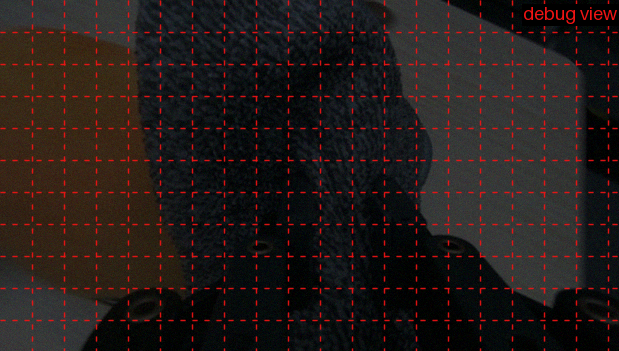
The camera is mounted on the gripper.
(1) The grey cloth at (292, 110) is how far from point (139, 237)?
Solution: 166 millimetres
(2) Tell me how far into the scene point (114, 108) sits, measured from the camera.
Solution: 247 millimetres
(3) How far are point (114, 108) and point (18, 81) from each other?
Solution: 75 millimetres
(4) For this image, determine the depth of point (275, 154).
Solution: 95 millimetres
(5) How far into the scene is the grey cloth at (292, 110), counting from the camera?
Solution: 92 millimetres
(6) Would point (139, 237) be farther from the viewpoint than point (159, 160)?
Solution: yep
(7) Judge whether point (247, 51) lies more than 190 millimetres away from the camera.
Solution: nope
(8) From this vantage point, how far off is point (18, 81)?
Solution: 243 millimetres
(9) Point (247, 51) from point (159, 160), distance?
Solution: 40 millimetres
